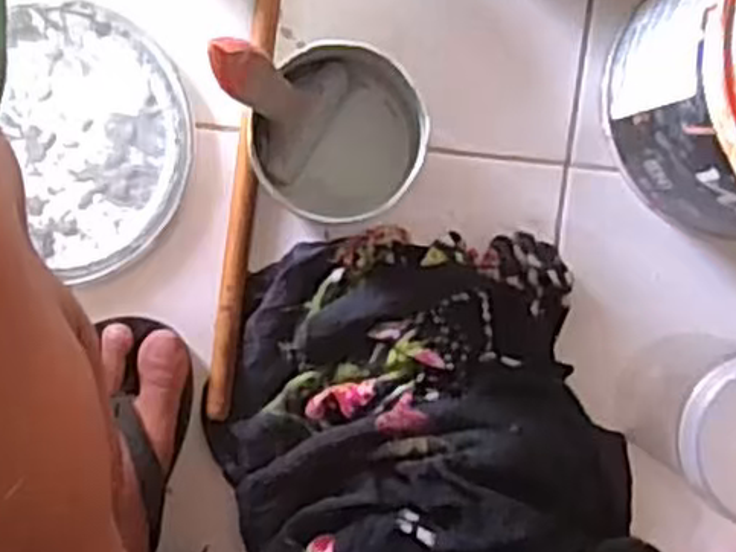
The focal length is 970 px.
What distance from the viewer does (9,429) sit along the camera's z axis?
25.0cm

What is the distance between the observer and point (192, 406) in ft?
1.983

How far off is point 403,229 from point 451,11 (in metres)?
0.139

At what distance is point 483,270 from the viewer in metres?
0.577

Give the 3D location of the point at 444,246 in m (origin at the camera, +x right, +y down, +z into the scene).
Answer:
(0.045, -0.018, 0.595)

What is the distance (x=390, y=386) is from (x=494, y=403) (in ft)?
0.199

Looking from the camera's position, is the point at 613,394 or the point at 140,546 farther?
the point at 613,394

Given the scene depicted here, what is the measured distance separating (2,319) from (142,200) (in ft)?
1.201

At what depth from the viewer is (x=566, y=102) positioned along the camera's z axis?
622mm

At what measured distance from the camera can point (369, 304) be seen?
57.1cm

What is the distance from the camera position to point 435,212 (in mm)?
609

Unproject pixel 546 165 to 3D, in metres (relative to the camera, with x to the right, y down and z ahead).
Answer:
(0.108, -0.067, 0.614)

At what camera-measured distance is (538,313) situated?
0.581m

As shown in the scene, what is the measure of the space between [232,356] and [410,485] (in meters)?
0.133

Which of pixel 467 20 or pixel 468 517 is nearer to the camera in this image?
pixel 468 517

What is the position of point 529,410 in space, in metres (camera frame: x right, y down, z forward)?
(0.092, 0.078, 0.572)

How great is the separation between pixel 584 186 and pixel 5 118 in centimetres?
35.9

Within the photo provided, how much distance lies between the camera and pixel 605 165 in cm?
61.3

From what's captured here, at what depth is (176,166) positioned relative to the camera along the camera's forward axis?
0.595 meters

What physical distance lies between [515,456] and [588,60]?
0.243m
